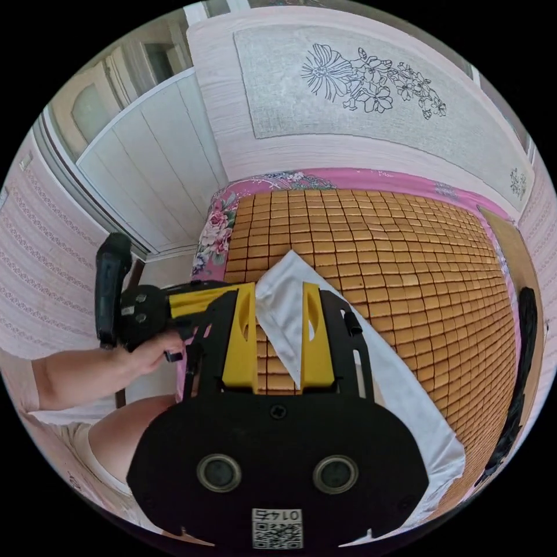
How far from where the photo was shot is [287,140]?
321mm

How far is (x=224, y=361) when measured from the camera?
6.5 cm

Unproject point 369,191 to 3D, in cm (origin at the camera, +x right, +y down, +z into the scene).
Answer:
(18.3, -18.6, 26.5)

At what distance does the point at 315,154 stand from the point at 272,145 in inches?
4.65

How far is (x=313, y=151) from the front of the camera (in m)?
0.34

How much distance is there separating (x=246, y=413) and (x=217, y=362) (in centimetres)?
2.8

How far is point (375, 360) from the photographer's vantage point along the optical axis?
0.494 ft

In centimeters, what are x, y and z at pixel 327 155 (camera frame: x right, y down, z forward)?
(13.2, -34.7, 34.7)

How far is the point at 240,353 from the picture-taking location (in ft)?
0.23

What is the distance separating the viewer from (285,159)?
367 mm

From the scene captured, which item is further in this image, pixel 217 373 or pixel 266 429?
pixel 217 373

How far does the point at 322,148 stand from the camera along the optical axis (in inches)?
13.22

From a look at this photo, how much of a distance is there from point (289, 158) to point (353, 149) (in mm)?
181

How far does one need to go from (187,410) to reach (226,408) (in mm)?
14

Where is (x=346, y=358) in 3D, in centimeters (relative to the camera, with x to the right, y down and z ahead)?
(3.0, 3.3, 6.5)

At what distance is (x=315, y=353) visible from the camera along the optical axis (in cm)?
6.8

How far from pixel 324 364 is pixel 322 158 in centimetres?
48.4

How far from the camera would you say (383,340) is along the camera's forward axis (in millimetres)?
161

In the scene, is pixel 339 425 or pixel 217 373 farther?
pixel 217 373
